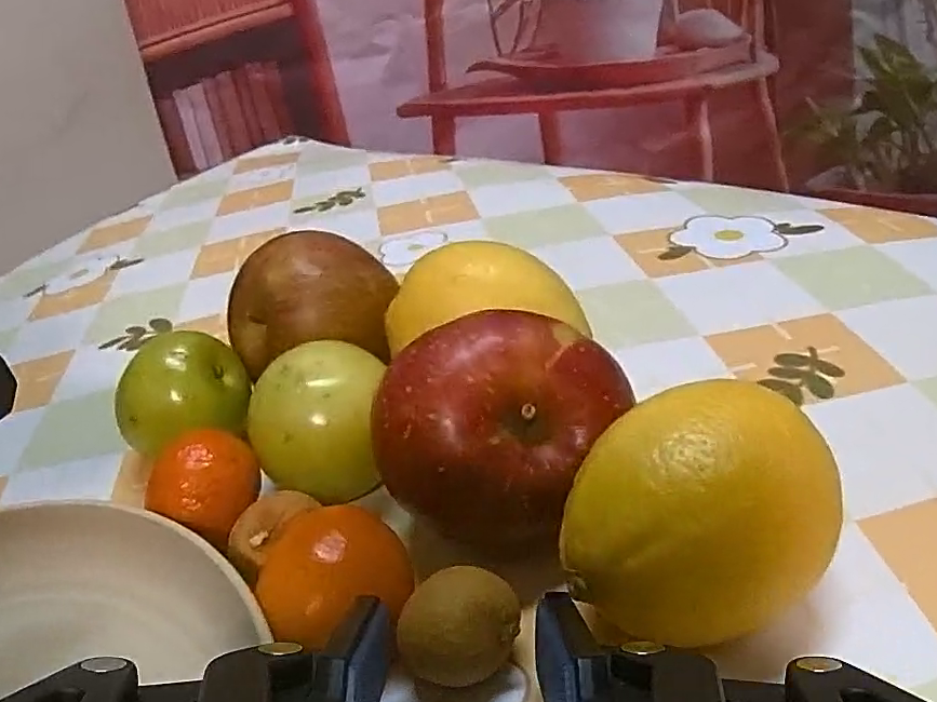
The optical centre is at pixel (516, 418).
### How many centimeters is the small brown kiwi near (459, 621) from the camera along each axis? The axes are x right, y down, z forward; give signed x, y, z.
(-0.1, 4.2, 16.9)

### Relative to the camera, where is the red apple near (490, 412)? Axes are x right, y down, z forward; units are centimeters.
(0.6, -0.3, 18.8)

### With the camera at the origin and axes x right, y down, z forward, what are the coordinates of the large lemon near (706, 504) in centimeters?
(4.6, 1.6, 14.9)

